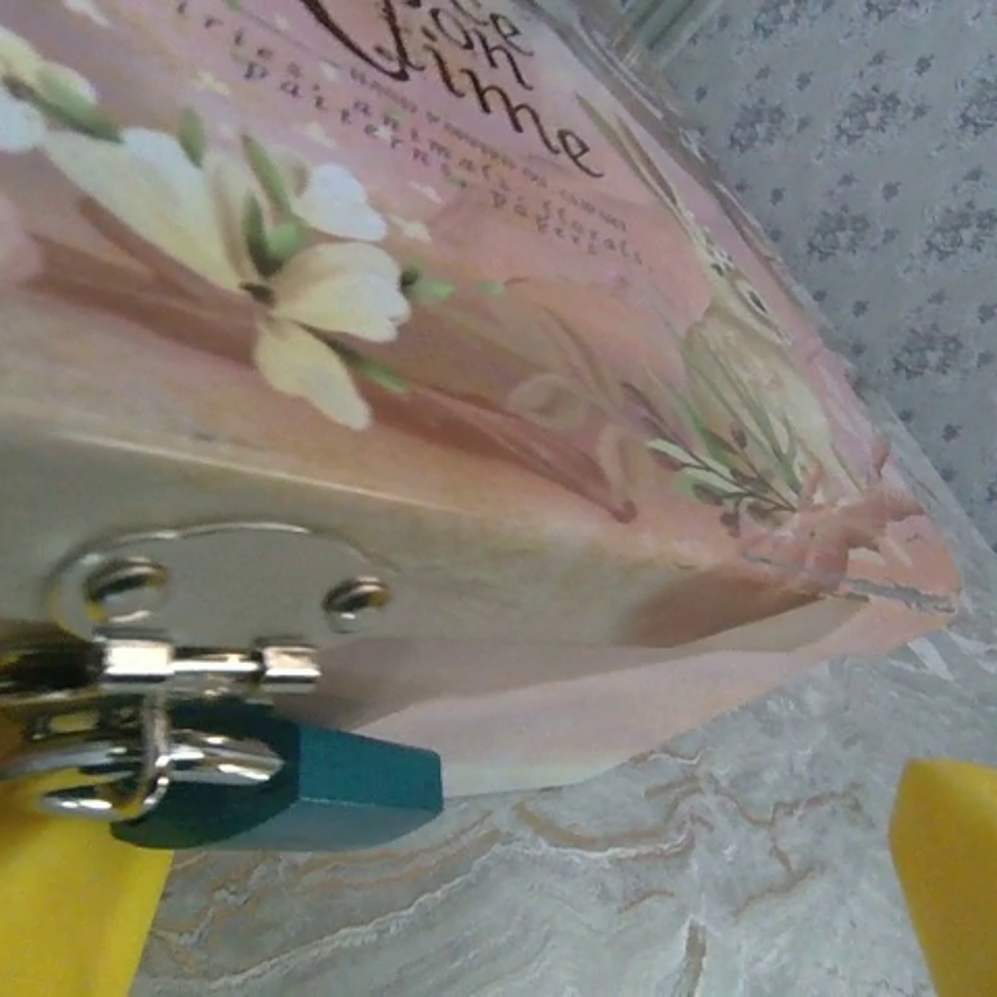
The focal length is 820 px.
Operator: Left or right of the gripper: the metal hasp at [158, 736]?
Robot: left
Operator: Tell me if the small teal padlock at [347, 790] is further right than the fingers.
Robot: no
